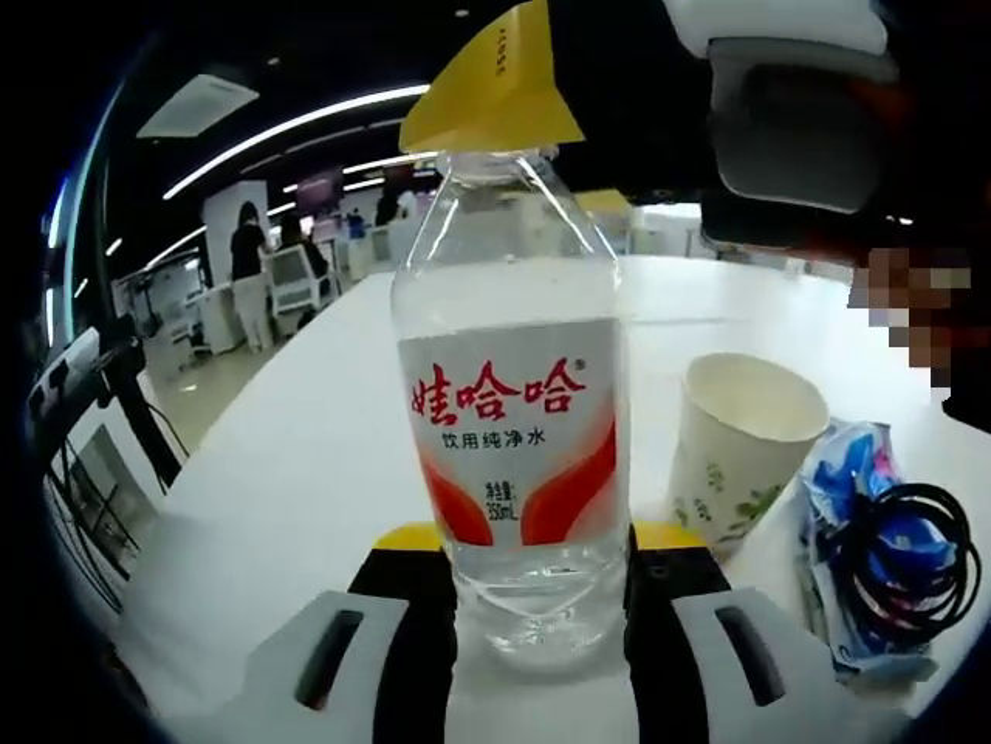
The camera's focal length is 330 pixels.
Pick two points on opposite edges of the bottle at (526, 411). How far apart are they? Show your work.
Actual size ≈ 4.4 cm
Edge pixels: (410, 417), (623, 406)
Size in the image = √((623 - 410)² + (417 - 406)²) = 213 px
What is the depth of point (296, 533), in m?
0.139
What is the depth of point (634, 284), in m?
0.596
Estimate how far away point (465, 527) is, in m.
0.070
